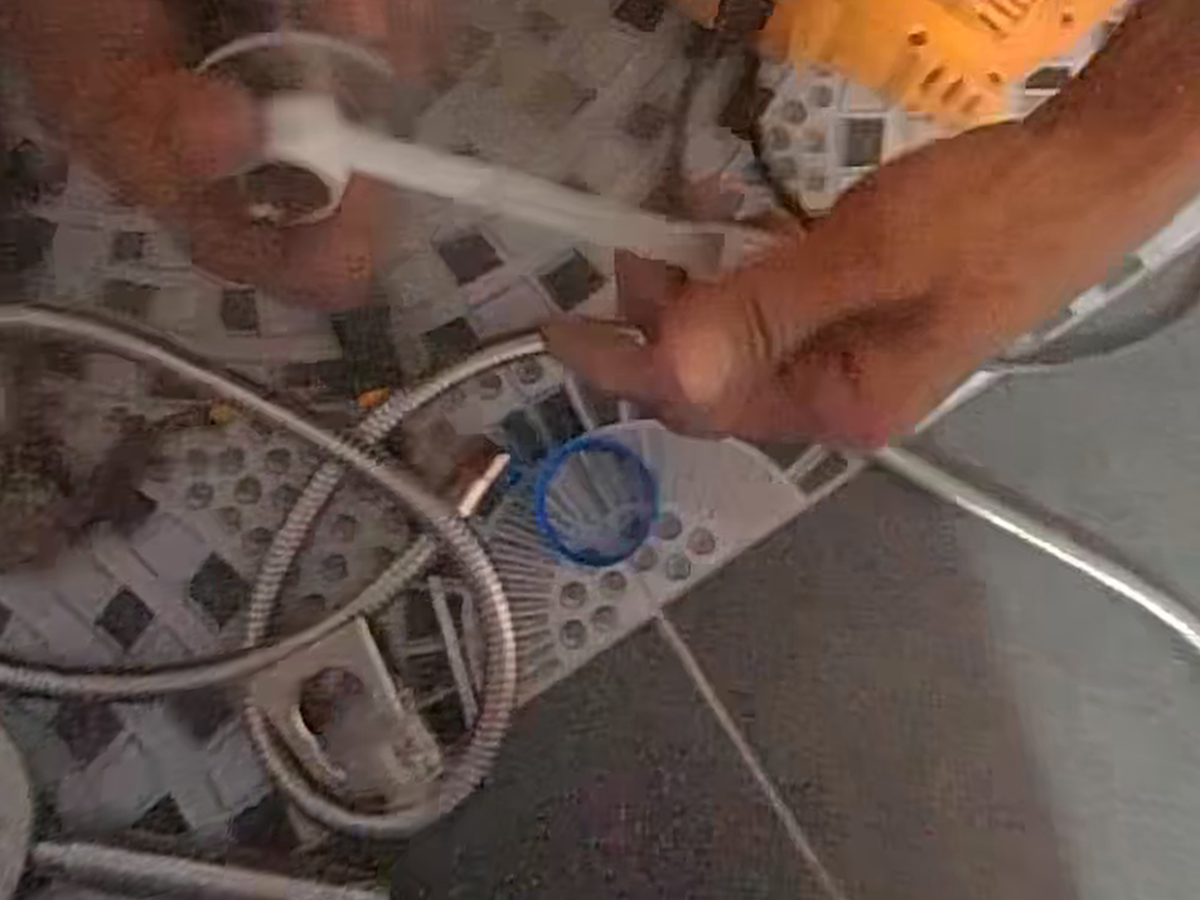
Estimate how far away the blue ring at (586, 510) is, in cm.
40.2
